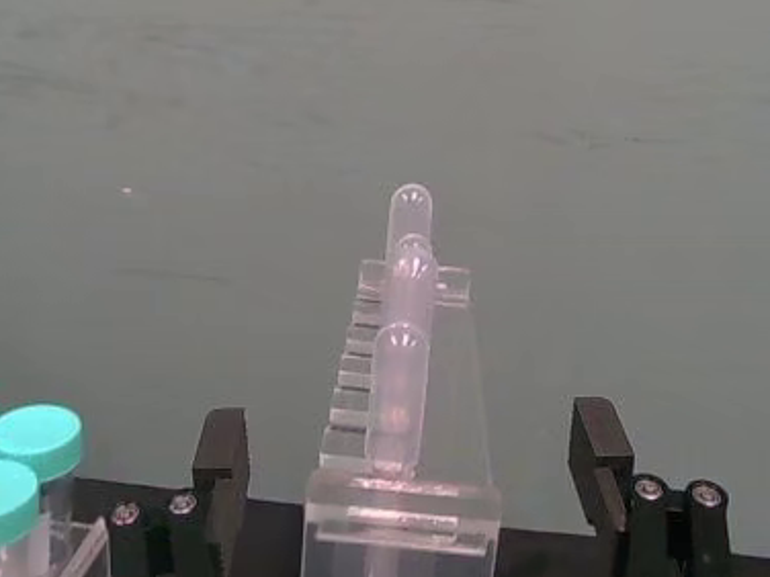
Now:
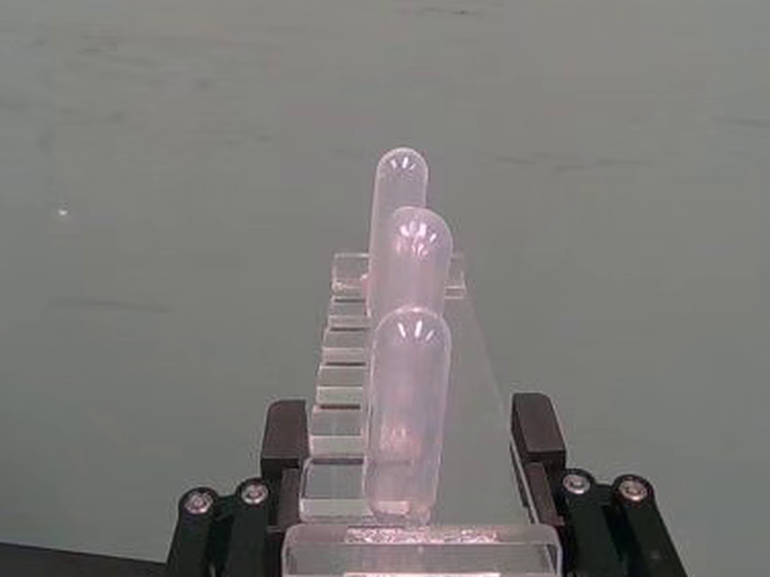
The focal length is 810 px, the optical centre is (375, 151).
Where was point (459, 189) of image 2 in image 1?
[499, 166]
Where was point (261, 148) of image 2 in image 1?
[312, 129]
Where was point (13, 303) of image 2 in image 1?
[81, 275]
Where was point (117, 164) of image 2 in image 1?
[178, 145]
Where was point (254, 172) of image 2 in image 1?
[307, 152]
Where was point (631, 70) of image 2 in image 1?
[663, 53]
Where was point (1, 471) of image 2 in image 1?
hidden
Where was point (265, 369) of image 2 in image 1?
[316, 335]
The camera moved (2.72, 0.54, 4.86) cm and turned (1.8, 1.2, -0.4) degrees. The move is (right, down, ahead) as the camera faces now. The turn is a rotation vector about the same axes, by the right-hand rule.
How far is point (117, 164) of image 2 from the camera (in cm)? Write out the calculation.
Match in image 1: (178, 145)
Lens distortion: small
Without the rotation = (178, 145) rotated by (-1.8, -1.2, 0.4) degrees = (160, 169)
Disparity in x = 160 - 117 = 43 px
Pixels from centre = 160 - 375 = -215 px
Depth = (focal length · move right - pixels from centre · move ahead) / disparity = (810 · 2.72 - (-215) · 4.86) / 43 = (2203.2 - (-1044.9)) / 43 = 3248.1 / 43 = 75.5 cm
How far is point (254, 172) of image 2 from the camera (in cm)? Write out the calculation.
Match in image 1: (307, 152)
Lens distortion: small
Without the rotation = (307, 152) rotated by (-1.8, -1.2, 0.4) degrees = (290, 177)
Disparity in x = 290 - 254 = 36 px
Pixels from centre = 290 - 375 = -85 px
Depth = (focal length · move right - pixels from centre · move ahead) / disparity = (810 · 2.72 - (-85) · 4.86) / 36 = (2203.2 - (-413.1)) / 36 = 2616.3 / 36 = 72.7 cm
